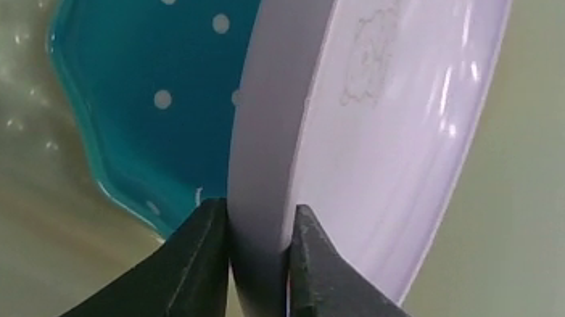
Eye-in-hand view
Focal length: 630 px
Input: If you stood beside the camera facing the same way as the lens, which side is the lilac plate at pixel (x=387, y=2) on, right or left?
Output: right
Input: If you stood where the camera is, facing the same way, which way, left or right, would you turn your head to look straight at the lilac plate at pixel (x=387, y=2)?
Output: right
